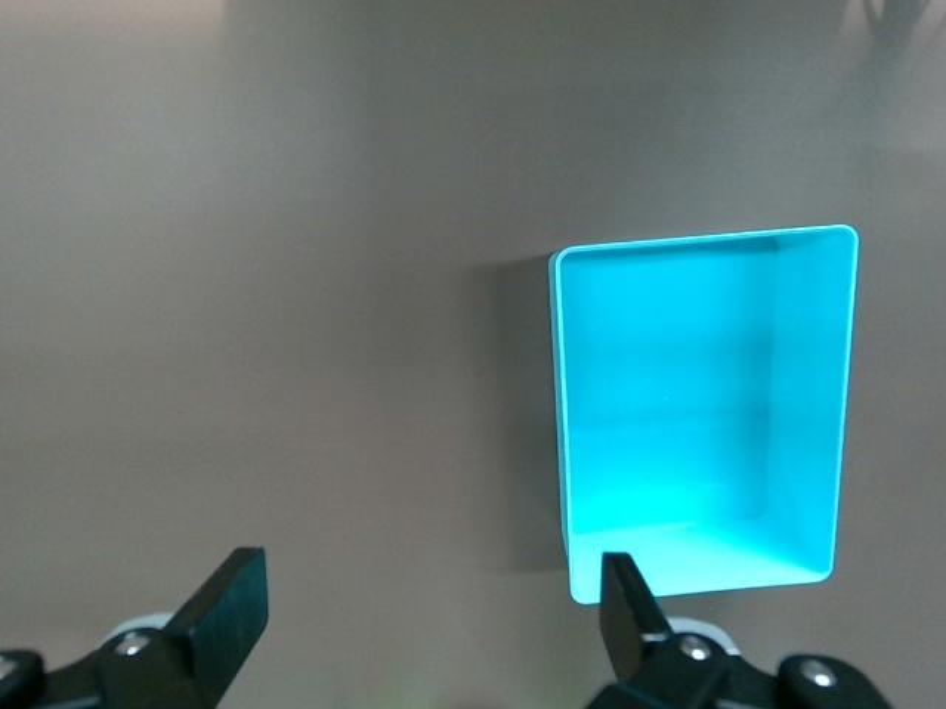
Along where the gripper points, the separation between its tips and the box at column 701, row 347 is 36.9 cm.
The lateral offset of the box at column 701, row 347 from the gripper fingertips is 22.3 cm right.
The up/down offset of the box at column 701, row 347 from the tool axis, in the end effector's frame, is 2.5 cm up.
